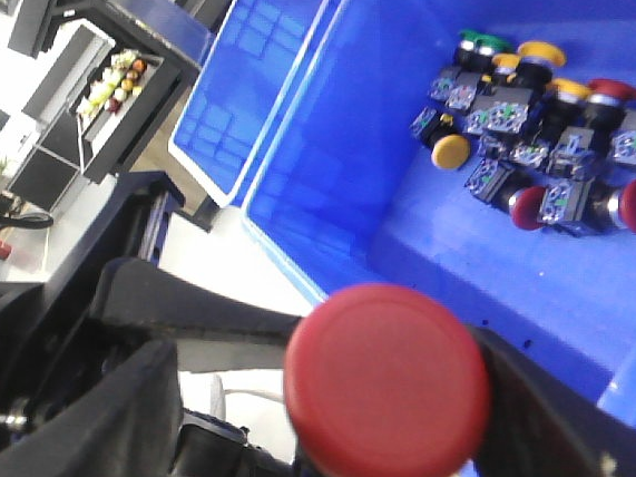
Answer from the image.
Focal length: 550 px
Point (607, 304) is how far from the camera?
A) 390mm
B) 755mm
A

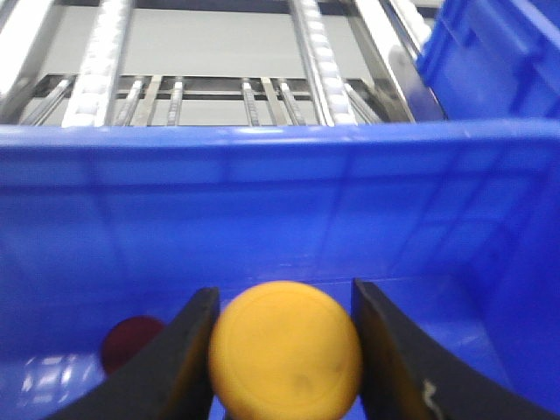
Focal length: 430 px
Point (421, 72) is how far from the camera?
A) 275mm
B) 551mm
B

